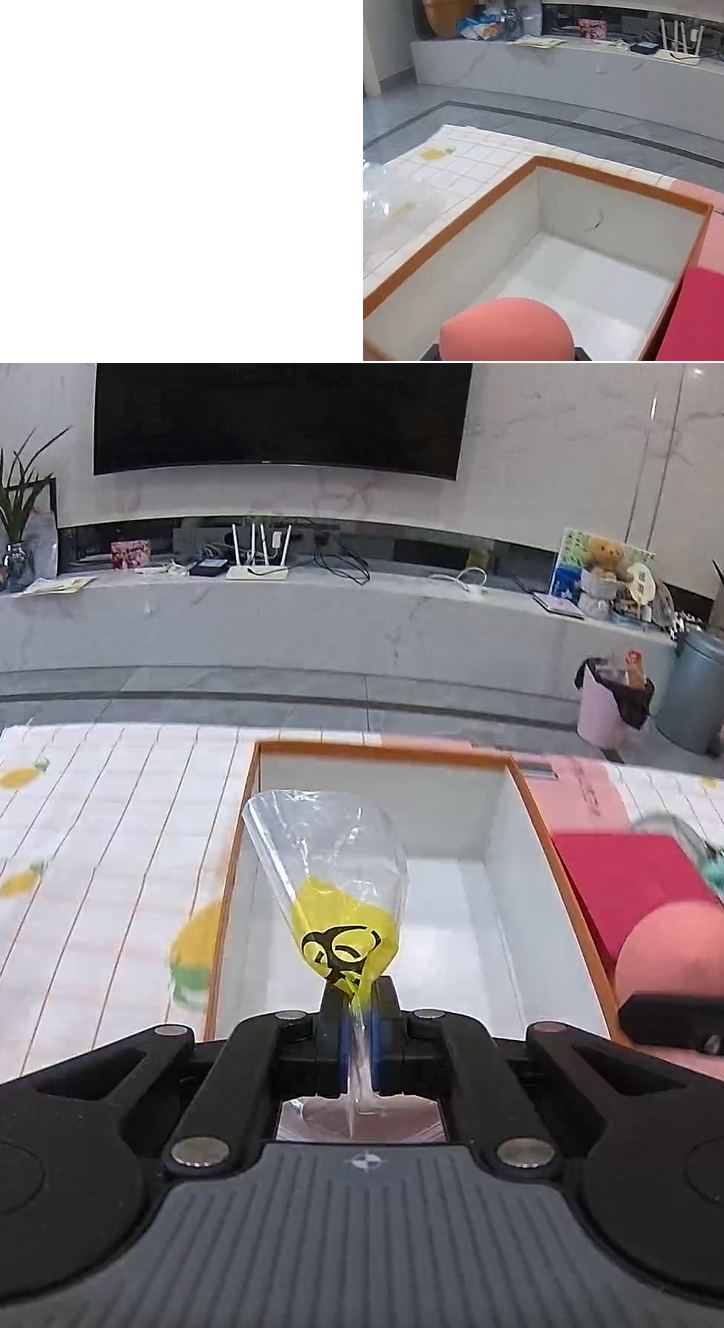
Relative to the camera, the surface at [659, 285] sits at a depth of 1.4 feet.
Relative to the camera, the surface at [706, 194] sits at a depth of 1.9 feet.
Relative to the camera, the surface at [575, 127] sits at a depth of 5.9 feet.
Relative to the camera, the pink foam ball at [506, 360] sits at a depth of 0.3 feet.
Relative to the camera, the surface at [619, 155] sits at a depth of 5.2 feet.
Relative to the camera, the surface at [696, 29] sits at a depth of 5.6 feet.
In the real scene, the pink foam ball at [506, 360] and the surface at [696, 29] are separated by 6.3 feet, point to point.
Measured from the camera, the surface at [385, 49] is 8.1 feet away.
